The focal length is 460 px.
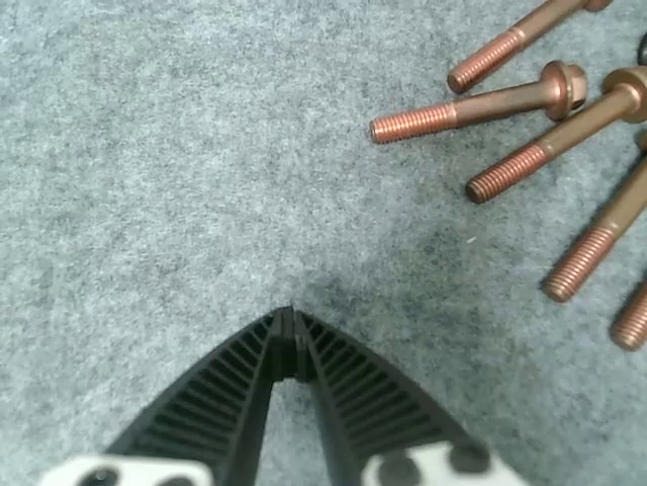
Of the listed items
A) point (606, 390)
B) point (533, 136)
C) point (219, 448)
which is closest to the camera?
point (219, 448)

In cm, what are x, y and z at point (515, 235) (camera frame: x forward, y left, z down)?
(15.9, -6.7, -0.3)

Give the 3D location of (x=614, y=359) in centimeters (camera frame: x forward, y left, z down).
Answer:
(14.8, -9.5, 3.8)

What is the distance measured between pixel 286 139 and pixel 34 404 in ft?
0.404

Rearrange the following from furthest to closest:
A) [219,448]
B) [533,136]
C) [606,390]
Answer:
[533,136] → [606,390] → [219,448]

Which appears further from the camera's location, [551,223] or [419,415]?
[551,223]

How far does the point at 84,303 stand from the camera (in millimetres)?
156

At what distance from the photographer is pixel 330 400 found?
8.9 cm

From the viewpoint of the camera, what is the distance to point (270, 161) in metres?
0.168

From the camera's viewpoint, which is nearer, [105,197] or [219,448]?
[219,448]

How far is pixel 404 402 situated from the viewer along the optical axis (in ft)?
0.290

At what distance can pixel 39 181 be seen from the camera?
16.8 centimetres

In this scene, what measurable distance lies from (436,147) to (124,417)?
0.140 meters

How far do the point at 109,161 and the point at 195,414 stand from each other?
117 mm

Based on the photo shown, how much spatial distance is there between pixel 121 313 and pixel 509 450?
133 millimetres

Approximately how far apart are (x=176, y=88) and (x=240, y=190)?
0.049 meters

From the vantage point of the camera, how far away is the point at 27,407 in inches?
5.83

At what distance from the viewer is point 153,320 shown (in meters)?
0.154

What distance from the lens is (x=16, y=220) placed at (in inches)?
6.46

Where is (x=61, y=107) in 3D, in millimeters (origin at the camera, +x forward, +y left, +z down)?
(175, 100, -52)

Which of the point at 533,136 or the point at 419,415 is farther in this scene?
the point at 533,136

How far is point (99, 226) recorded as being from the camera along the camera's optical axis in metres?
0.163

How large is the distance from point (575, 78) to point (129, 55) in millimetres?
164
